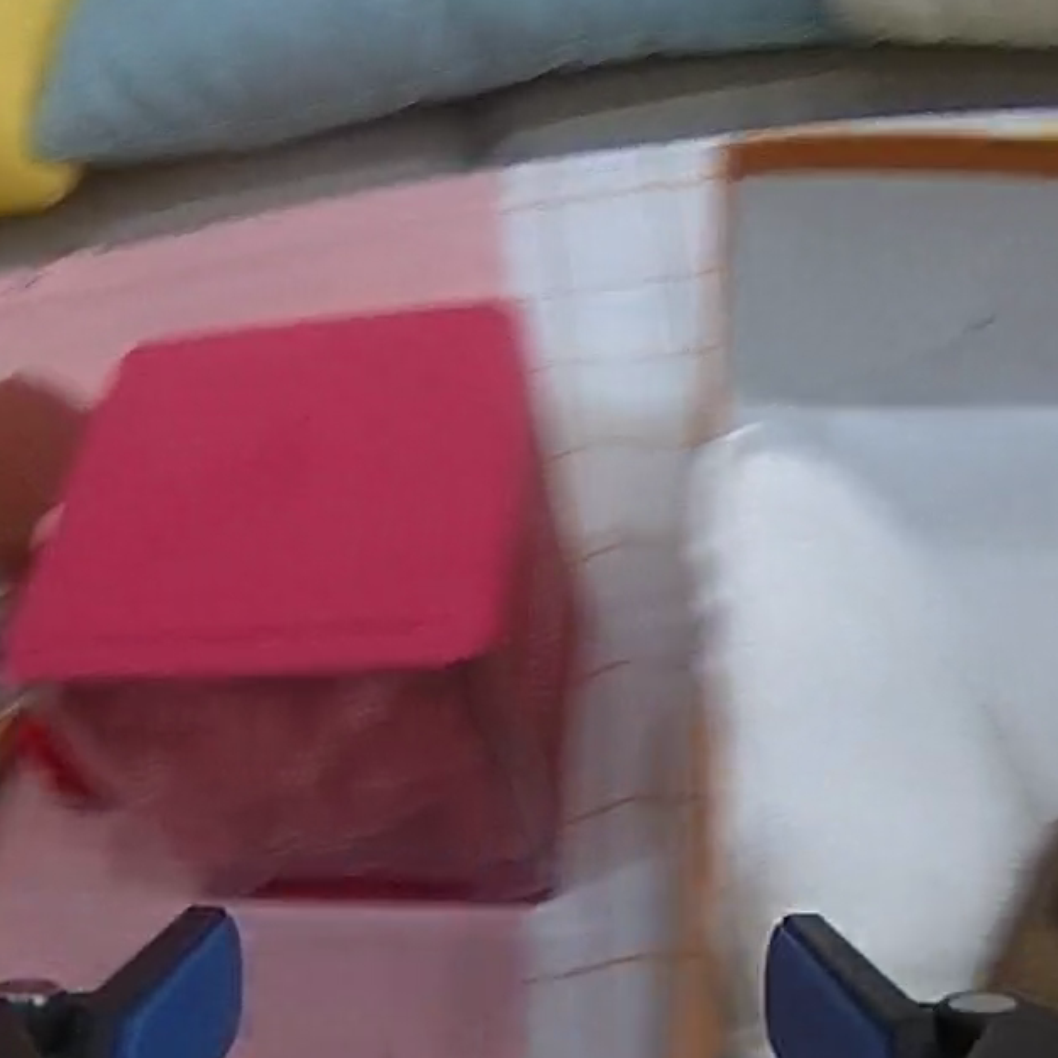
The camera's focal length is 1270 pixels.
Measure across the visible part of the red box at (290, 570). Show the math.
Real span ≈ 15.9 cm
Edges: (283, 891), (297, 326)
Span in pixels = √((297 − 283)² + (891 − 326)²) = 565 px
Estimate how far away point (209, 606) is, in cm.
28.3
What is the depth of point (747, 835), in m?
0.25
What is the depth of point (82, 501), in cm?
31.1
